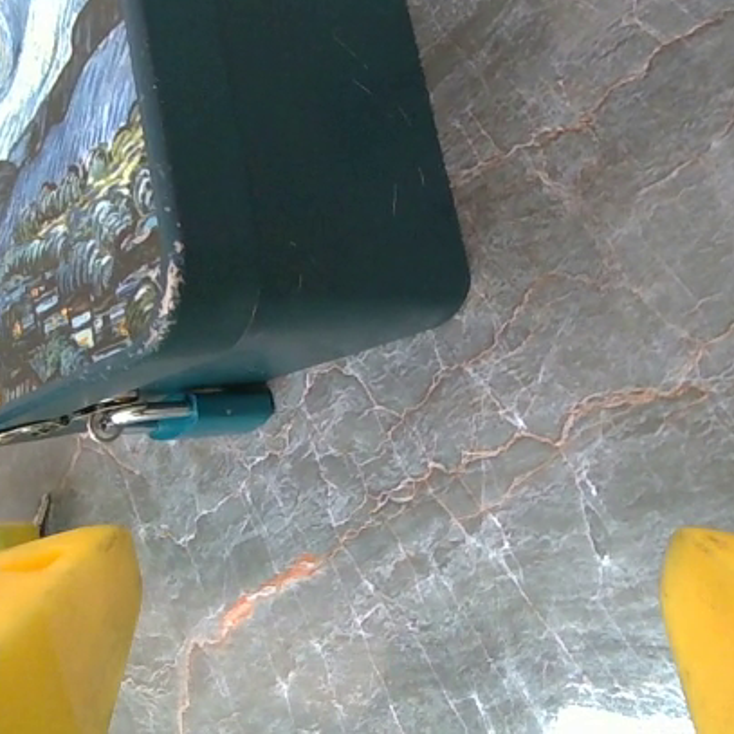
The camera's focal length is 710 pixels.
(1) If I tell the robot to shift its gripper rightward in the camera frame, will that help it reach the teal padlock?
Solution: no
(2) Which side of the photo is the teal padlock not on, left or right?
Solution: right
